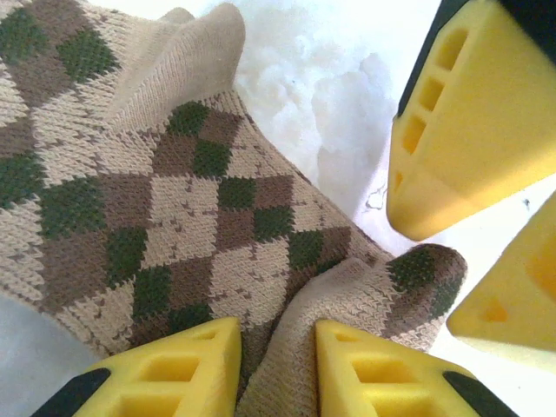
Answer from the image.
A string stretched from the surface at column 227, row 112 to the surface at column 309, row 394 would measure 82 millimeters.
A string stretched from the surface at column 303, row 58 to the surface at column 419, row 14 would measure 100 millimeters.
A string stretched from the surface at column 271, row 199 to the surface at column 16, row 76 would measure 71 millimeters.
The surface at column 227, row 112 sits 107 millimeters from the camera.
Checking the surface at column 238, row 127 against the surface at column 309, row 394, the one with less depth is the surface at column 309, row 394.
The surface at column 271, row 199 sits 107 millimeters from the camera.
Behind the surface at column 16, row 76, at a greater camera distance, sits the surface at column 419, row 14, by 119 millimeters.
